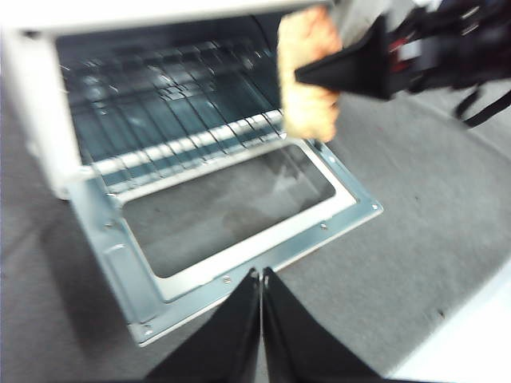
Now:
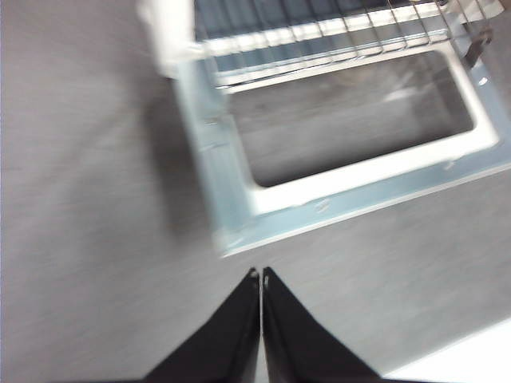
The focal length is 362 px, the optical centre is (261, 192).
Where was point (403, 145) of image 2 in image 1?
[288, 219]
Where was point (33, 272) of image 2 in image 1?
out of view
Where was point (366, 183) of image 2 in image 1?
[261, 252]
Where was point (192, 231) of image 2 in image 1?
[103, 341]
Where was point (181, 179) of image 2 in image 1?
[85, 292]
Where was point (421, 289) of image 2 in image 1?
hidden
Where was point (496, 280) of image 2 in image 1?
[396, 315]
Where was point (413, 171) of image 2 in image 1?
[298, 235]
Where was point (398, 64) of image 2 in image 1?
[270, 160]
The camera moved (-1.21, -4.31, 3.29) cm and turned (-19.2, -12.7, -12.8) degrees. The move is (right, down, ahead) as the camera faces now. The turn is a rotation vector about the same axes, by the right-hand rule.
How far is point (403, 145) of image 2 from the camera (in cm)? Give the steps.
Same point in image 1: (288, 219)
Lens distortion: small
With the camera's turn undone = (288, 219) rotated by (19.2, 12.7, 12.8) degrees = (381, 110)
Shift in y = 110 − 145 = -35 px
Pixels from centre = 110 − 192 = -82 px
Depth = (focal length × move down − pixels from centre × move ahead) ÷ shift = (362 × (-4.31) − (-82) × 3.29) ÷ (-35) = (-1560.22 − (-269.78)) ÷ (-35) = -1290.44 ÷ (-35) = 36.9 cm
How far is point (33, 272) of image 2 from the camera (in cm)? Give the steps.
Same point in image 1: out of view, so can't triangulate
Estimated depth ≈ 28.2 cm
